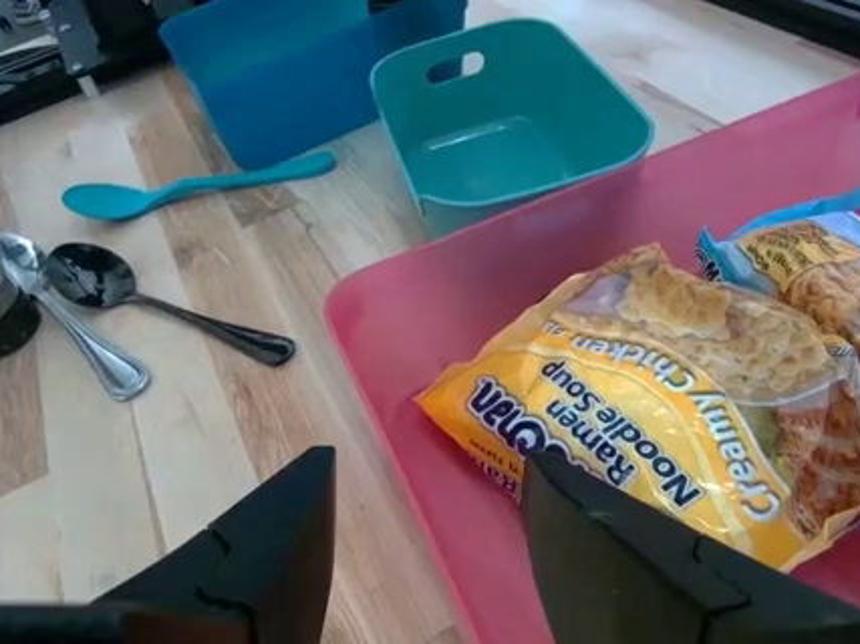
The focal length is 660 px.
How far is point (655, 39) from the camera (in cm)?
43.5
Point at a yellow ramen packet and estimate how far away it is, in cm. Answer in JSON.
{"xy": [663, 379], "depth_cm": 21.2}
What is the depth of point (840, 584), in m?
0.201
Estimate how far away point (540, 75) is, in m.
0.362
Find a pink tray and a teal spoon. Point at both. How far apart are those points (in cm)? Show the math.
Pink tray: at (417, 310), depth ≈ 26.0 cm
Teal spoon: at (109, 202), depth ≈ 42.3 cm
Gap in the image plane ≈ 20.5 cm
Depth gap = 42.3 − 26.0 = 16.3 cm
Distance = √(gap in the image plane² + depth gap²) = √(20.5² + 16.3²) = 26.2 cm
